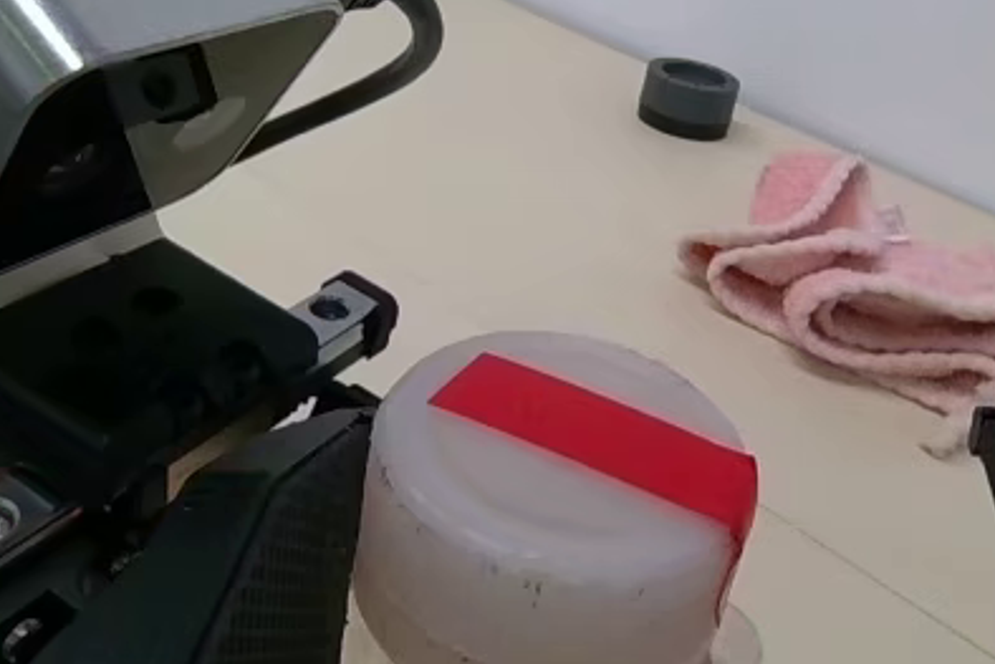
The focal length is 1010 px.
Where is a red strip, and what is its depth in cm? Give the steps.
Pixel: (584, 427)
Endpoints: (485, 354), (744, 540)
Size in the image = √((744 - 485)² + (540 - 354)²) = 319 px
Real size ≈ 3.6 cm
Distance = focal length × real size / size in the image = 1010 × 3.6 / 319 = 11.4 cm
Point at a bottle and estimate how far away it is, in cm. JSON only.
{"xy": [551, 660], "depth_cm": 9.5}
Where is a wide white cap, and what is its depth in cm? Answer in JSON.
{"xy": [546, 597], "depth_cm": 9.2}
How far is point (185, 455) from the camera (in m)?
0.13
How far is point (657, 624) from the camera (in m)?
0.10
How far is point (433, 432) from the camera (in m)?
0.10
